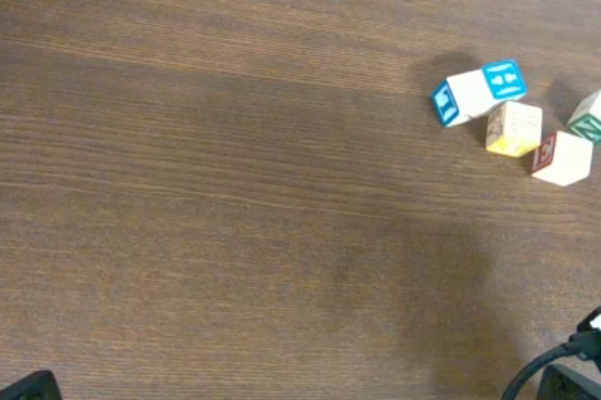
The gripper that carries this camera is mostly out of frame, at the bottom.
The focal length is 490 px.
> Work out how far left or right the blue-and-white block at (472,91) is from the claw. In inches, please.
Looks like 5.1 inches to the right.
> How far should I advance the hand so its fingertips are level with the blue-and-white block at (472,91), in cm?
30.8 centimetres more.
